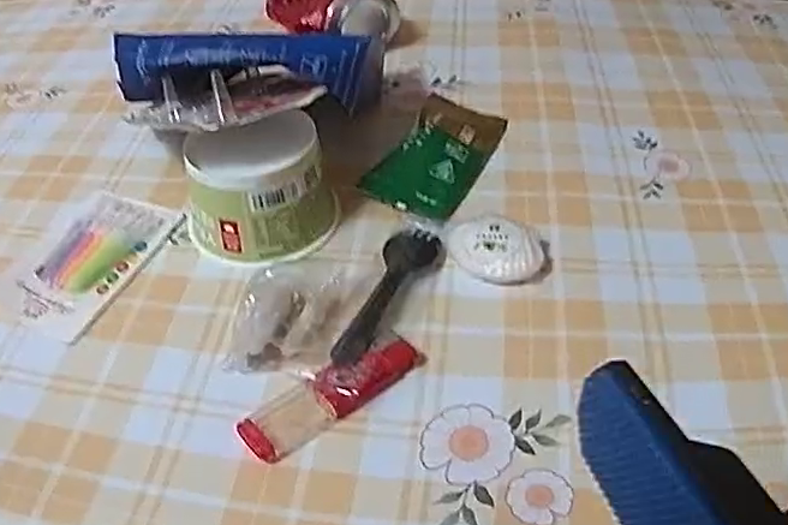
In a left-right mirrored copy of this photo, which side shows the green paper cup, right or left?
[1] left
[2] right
[2]
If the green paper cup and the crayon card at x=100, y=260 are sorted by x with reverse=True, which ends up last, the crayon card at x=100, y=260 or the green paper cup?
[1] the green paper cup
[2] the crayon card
[2]
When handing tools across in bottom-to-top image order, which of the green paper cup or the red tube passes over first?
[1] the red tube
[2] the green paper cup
[1]
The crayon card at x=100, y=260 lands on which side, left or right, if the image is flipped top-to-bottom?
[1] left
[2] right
[1]
